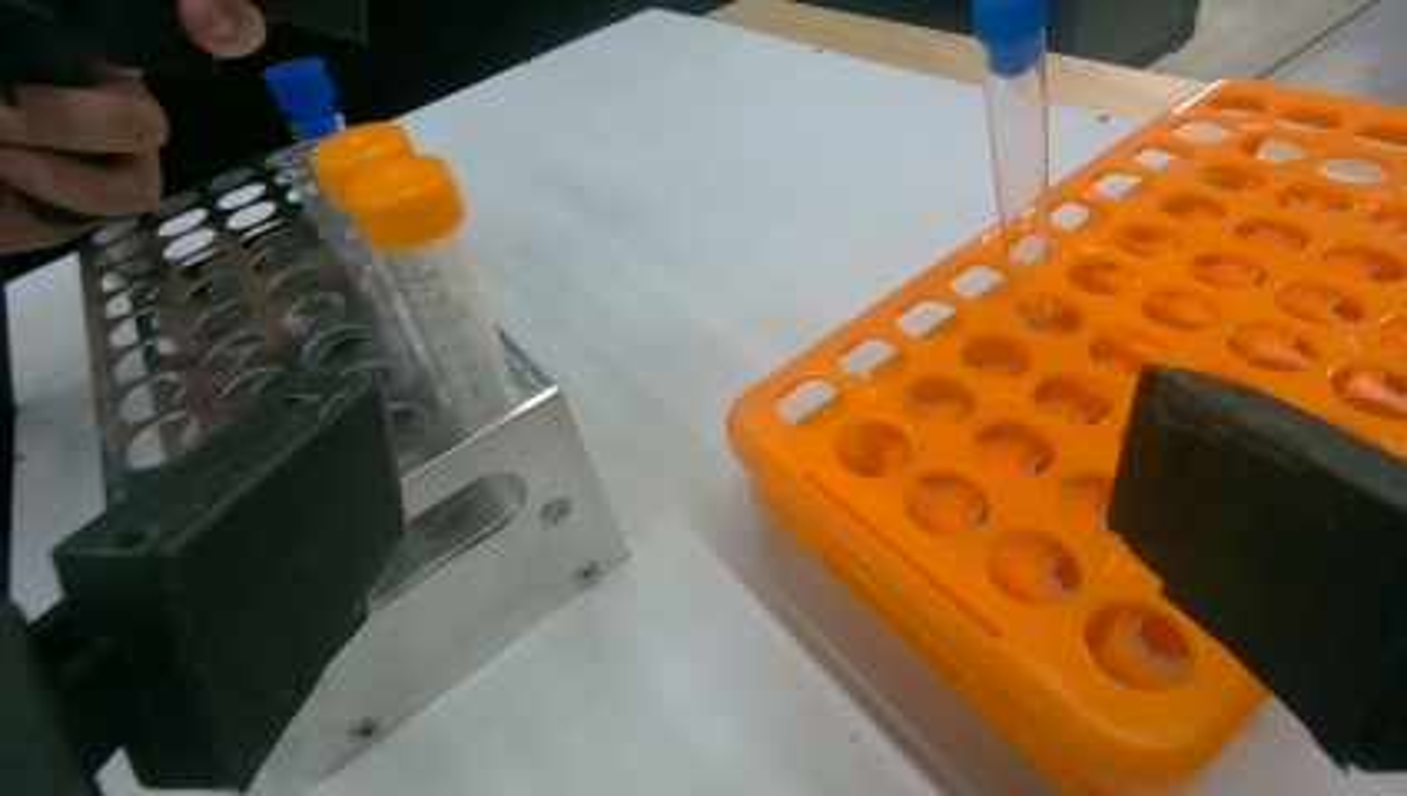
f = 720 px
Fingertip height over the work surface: 10.2 centimetres
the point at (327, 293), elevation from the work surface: 7.3 centimetres
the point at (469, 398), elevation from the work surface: 7.6 centimetres
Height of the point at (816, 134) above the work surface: 0.0 centimetres
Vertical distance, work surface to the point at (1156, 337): 5.0 centimetres
